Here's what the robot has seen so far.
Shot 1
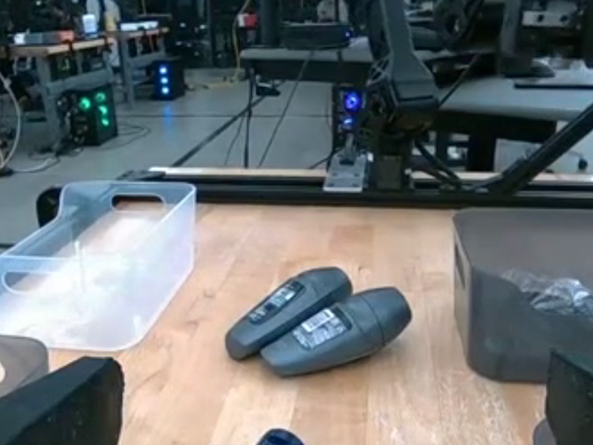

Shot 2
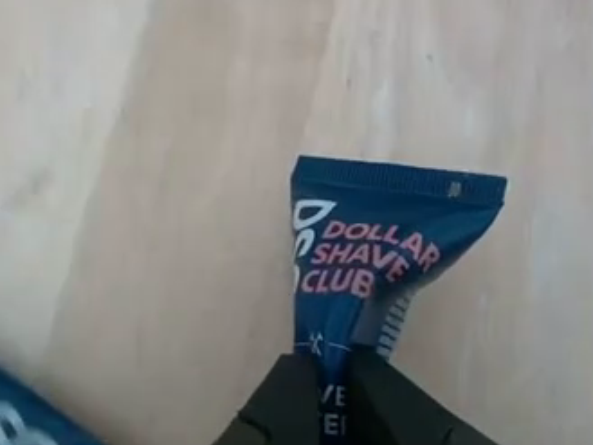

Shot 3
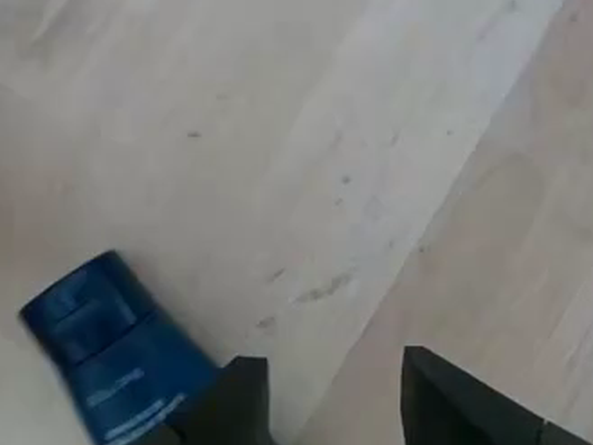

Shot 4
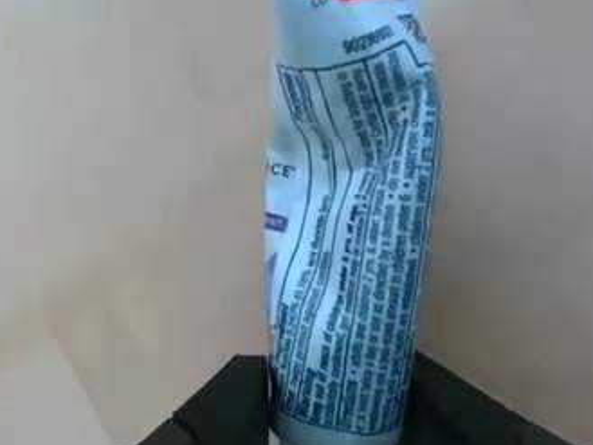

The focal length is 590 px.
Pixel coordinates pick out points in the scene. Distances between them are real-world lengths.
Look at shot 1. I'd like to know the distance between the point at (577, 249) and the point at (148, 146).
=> Somewhere around 3.425m.
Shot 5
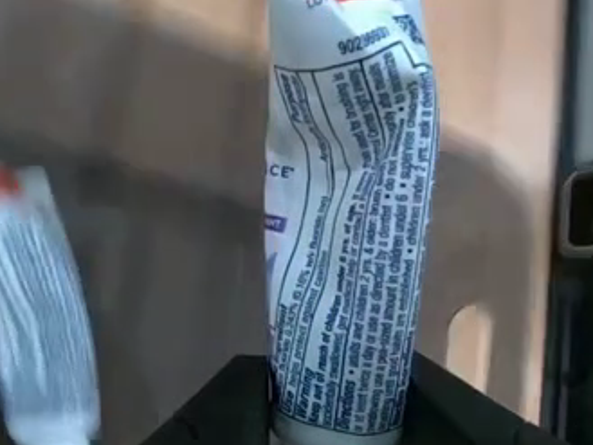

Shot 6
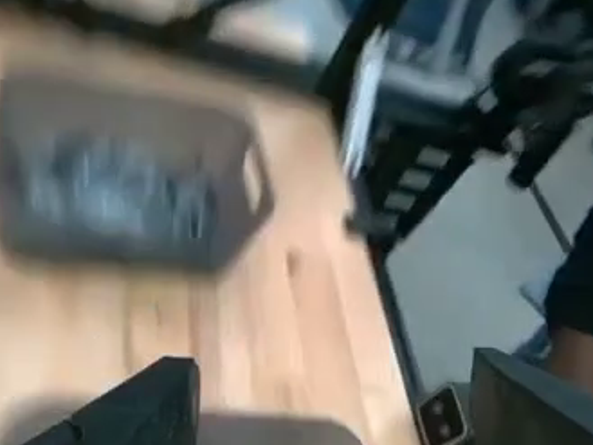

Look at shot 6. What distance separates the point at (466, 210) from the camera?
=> Maybe 2.217m.
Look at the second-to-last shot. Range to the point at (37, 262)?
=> Maybe 0.165m.
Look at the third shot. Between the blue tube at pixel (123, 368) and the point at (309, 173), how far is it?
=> roughly 0.072m
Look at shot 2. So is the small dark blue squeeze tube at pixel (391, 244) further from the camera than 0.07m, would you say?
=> yes
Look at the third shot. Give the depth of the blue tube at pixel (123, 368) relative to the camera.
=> It's roughly 0.133m from the lens.
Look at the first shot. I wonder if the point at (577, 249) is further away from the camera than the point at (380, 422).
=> yes
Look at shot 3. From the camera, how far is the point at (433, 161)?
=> It's about 0.169m away.
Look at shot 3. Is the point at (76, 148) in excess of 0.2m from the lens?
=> no
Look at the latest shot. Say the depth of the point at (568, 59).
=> The point at (568, 59) sits about 0.603m away.
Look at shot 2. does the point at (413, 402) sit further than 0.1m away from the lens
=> no
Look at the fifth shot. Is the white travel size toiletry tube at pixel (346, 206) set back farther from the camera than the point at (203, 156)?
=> no
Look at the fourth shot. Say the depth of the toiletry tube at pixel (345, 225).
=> The depth is 0.089m.
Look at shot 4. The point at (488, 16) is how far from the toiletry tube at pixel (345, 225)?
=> ~0.058m
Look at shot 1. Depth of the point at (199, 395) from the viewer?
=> The depth is 0.392m.
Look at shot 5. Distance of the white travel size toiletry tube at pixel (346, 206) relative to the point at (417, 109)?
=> Estimated: 0.016m.
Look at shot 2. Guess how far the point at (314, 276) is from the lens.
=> Its depth is about 0.103m.
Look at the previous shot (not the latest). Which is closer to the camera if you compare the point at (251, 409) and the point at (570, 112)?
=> Closer: the point at (251, 409)
